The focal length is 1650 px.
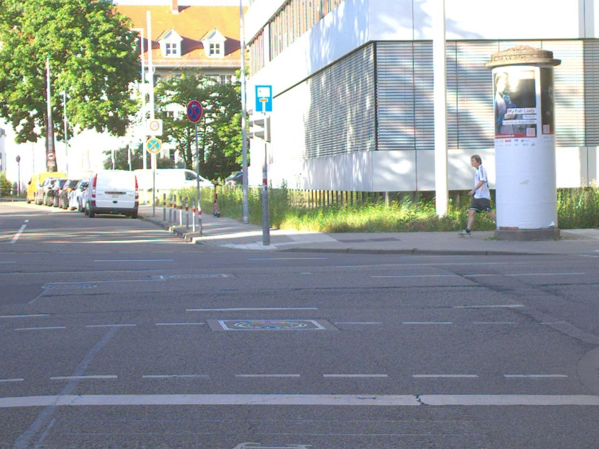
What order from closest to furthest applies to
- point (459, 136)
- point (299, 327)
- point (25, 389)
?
point (25, 389) < point (299, 327) < point (459, 136)

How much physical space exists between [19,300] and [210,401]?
9.32 m

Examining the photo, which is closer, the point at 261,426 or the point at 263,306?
the point at 261,426

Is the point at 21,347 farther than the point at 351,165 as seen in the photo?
No

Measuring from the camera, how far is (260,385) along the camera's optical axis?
12.3m

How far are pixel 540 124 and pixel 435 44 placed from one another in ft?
37.7

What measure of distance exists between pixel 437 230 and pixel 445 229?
364 mm

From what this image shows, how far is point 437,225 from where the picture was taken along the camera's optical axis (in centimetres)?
4031

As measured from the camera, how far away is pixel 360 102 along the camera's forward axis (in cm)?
5323

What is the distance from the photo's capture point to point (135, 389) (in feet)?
39.6

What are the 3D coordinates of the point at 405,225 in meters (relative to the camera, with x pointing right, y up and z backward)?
(2.62, -0.02, -40.77)

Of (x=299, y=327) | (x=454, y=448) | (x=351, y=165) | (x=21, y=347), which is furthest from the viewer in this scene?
(x=351, y=165)

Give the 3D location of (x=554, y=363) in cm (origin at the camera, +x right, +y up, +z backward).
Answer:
(213, -115, -1376)

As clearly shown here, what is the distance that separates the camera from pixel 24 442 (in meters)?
9.77

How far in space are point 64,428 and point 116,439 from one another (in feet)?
1.73

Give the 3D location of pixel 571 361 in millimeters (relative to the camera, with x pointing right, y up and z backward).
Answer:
(2279, -1146, -13840)

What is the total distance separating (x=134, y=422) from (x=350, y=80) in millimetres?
45345

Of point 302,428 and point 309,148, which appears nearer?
point 302,428

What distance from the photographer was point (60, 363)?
45.1 ft

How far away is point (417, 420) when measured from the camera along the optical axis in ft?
35.2

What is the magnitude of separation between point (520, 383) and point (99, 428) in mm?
3770

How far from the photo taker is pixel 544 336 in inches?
625

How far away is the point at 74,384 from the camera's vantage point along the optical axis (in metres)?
12.5
